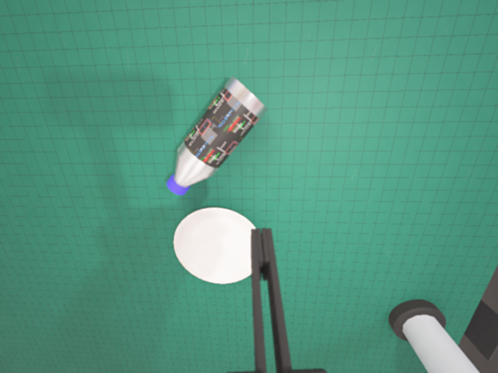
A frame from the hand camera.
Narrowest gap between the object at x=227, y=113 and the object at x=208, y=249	4 centimeters
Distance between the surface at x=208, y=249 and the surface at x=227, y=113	24 centimeters
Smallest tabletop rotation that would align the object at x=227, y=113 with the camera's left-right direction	49°
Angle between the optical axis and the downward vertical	21°
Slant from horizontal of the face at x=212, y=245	0°
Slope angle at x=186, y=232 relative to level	26°
